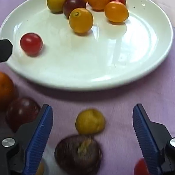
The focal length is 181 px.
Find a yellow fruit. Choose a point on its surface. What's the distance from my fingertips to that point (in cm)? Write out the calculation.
Where the fingertips would meet: pixel (94, 111), depth ≈ 12.9 cm
Yellow fruit: pixel (90, 122), depth ≈ 15.8 cm
Forward = object depth - fingertip depth = 15.8 - 12.9 = 2.9 cm
Right of the fingertips ≈ -0.4 cm
Down from the fingertips ≈ 1.8 cm
Straight-line distance = √(forward² + right² + down²) = √(2.9² + (-0.4)² + 1.8²) = 3.4 cm
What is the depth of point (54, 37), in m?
0.269
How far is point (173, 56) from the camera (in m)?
0.239
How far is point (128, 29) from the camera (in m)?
0.279
